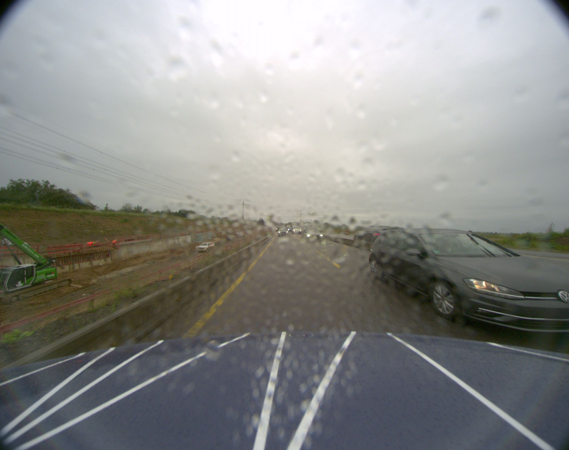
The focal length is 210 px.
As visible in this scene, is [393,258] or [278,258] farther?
[278,258]

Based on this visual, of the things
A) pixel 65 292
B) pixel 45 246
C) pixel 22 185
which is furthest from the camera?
pixel 22 185

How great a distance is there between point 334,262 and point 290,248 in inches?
264

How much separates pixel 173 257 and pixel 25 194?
3574 centimetres

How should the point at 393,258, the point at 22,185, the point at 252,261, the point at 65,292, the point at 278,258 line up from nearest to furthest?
the point at 393,258 → the point at 252,261 → the point at 278,258 → the point at 65,292 → the point at 22,185

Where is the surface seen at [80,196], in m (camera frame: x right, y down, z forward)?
(-51.71, -7.22, 52.51)

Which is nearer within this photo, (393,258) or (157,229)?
(393,258)

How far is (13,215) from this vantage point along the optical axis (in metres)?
29.9

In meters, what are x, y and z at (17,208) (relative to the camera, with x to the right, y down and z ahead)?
(-40.43, -2.44, 31.37)

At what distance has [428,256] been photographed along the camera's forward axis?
17.0ft

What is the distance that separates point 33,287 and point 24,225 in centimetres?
1946

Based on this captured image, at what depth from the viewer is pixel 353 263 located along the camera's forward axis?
9.12m

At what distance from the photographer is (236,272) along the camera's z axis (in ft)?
25.2

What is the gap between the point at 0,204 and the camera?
102 feet

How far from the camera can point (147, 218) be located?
57.6m

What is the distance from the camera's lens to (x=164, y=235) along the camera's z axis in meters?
52.6

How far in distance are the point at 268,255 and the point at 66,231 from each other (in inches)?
1595

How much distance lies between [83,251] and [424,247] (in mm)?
41912

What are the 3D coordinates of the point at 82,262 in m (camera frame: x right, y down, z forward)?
(-30.07, 5.66, 30.58)

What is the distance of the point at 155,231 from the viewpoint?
2122 inches

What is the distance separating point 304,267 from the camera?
8418mm

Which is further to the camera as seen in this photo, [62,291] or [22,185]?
[22,185]

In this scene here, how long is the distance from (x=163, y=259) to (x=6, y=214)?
2090cm
